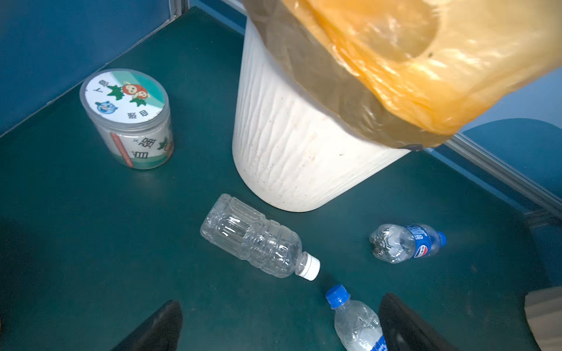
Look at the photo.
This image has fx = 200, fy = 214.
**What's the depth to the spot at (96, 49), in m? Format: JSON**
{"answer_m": 0.326}

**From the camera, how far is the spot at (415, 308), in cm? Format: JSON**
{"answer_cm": 34.0}

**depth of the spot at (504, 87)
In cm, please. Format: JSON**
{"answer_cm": 11.3}

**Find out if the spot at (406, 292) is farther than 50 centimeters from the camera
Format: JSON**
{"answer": false}

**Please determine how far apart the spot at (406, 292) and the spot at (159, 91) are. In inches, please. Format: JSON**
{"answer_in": 18.7}

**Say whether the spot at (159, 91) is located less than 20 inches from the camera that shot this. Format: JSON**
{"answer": true}

